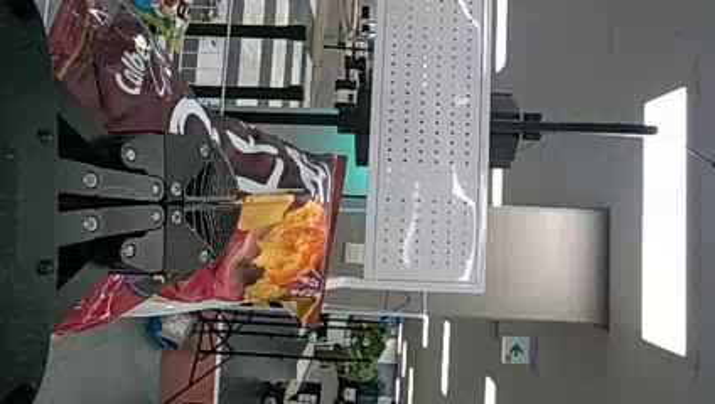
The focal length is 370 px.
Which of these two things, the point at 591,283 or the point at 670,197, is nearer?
the point at 670,197

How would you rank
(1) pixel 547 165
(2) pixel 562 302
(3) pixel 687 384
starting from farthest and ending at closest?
1. (1) pixel 547 165
2. (2) pixel 562 302
3. (3) pixel 687 384

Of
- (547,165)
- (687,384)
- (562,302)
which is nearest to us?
(687,384)

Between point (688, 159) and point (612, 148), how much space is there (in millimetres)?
625

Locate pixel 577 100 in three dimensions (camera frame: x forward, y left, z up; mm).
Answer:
(2681, -1583, 742)

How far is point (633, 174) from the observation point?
206.4 centimetres

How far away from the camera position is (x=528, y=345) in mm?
3062

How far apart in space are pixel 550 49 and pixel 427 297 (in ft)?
8.054

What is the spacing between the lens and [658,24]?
6.564ft

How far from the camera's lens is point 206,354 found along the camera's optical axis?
8.405ft

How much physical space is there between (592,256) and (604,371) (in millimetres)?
685

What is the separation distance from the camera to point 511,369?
125.42 inches

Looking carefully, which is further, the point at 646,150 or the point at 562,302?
the point at 562,302

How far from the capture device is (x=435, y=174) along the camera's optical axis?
64.9 centimetres

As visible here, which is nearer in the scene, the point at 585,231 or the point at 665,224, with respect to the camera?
the point at 665,224

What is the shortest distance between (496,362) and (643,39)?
2754 mm

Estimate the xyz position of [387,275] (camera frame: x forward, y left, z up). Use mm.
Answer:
(623, -41, -127)

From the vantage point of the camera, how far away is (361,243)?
7.402 feet

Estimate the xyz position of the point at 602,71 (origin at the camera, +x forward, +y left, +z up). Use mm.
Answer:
(2424, -1602, 863)

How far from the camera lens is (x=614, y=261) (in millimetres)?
2147

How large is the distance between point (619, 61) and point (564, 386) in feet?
7.297

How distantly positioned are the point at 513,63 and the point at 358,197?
2725 millimetres

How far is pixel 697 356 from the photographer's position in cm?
157.6
